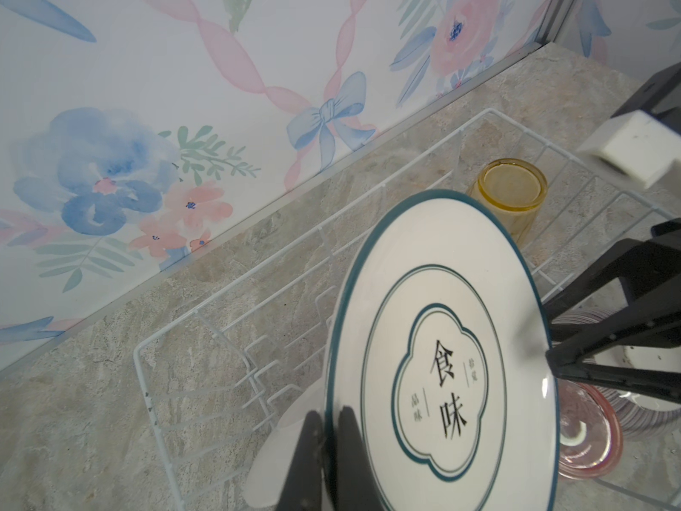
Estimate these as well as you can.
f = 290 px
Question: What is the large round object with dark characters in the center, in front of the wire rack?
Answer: A white plate

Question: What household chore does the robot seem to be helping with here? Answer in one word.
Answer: Dishes

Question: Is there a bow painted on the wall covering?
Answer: Yes, a blue one

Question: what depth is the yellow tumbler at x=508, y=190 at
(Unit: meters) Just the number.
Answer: 0.294

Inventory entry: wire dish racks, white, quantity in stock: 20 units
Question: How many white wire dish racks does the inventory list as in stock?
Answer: 20 units

